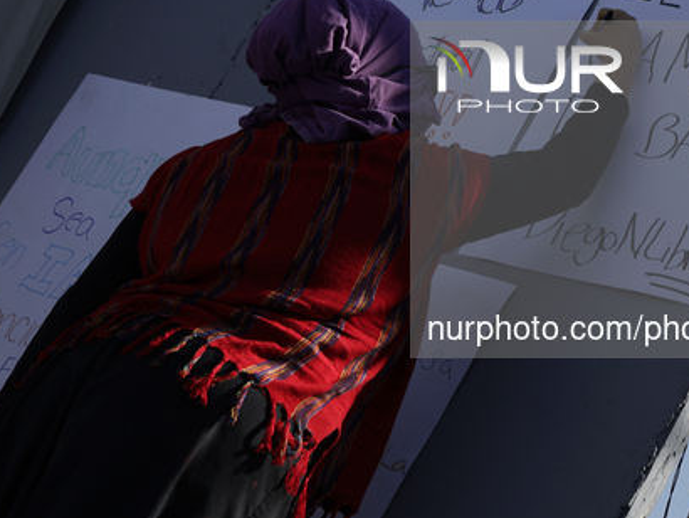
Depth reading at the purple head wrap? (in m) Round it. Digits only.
1.5
